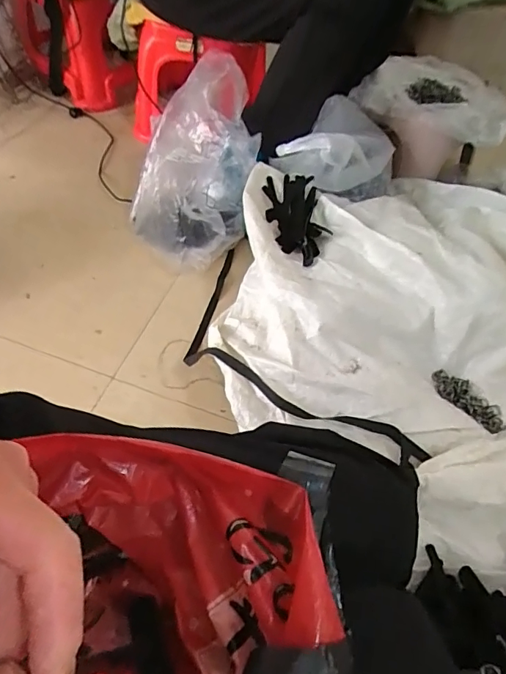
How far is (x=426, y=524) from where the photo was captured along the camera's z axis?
1.822 feet

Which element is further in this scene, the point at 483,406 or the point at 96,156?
the point at 96,156

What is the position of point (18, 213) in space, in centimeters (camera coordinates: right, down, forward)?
(-51.5, -27.2, 104.1)

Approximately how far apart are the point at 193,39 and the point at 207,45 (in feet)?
0.115

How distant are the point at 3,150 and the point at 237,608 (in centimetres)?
119.5

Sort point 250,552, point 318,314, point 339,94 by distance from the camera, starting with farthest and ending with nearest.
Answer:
point 339,94, point 318,314, point 250,552

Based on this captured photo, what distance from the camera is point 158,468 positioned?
28.1 cm

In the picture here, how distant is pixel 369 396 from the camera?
59.5cm

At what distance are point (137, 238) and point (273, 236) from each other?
0.335 m

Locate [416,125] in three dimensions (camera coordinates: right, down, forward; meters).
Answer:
(0.353, -0.456, 1.011)

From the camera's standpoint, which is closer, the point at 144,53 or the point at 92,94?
the point at 144,53

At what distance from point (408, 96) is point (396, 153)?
160mm

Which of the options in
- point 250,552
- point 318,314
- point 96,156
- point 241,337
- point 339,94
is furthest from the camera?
point 96,156

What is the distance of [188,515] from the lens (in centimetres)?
28.2

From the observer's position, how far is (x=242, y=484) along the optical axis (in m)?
0.265

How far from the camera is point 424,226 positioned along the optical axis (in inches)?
29.11

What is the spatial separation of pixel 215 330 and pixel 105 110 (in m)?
0.862

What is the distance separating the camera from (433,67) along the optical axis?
108.0 centimetres

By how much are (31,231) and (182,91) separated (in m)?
0.433

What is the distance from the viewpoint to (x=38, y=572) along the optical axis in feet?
0.462

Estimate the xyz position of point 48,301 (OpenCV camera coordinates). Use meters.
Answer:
(-0.384, -0.067, 0.886)

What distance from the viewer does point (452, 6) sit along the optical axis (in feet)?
3.936

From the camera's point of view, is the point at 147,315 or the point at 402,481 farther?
the point at 147,315
